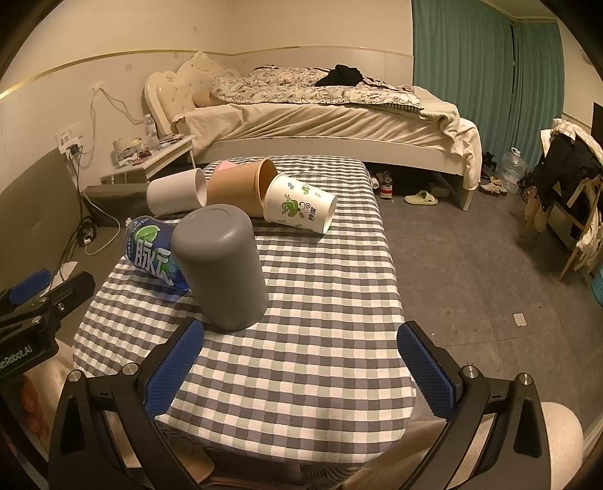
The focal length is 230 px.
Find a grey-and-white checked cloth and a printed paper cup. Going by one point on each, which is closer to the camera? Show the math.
Grey-and-white checked cloth: pixel (315, 383), depth ≈ 17.0 cm
Printed paper cup: pixel (292, 203), depth ≈ 28.4 cm
Compare the depths: 17.0 < 28.4
Closer: grey-and-white checked cloth
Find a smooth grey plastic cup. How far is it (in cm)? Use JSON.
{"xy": [214, 249], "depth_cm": 15.2}
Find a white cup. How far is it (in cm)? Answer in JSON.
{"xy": [183, 191], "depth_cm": 33.8}
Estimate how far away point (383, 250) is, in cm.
28.5
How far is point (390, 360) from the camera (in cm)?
17.9
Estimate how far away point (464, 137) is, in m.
1.008
